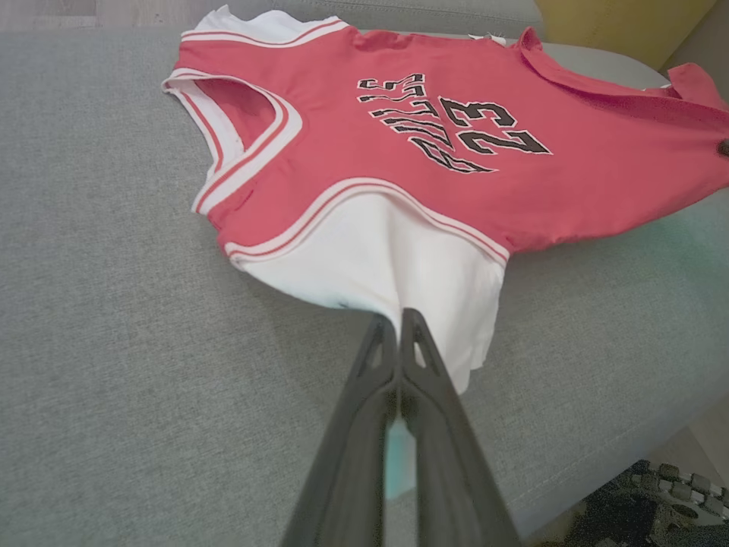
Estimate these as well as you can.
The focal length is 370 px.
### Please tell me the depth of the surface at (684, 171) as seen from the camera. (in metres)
0.269 m

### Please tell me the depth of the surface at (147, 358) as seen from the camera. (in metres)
0.192 m

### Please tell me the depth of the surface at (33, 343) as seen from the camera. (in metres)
0.188 m

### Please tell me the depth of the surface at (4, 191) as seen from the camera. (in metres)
0.228 m

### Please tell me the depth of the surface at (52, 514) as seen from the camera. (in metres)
0.157 m

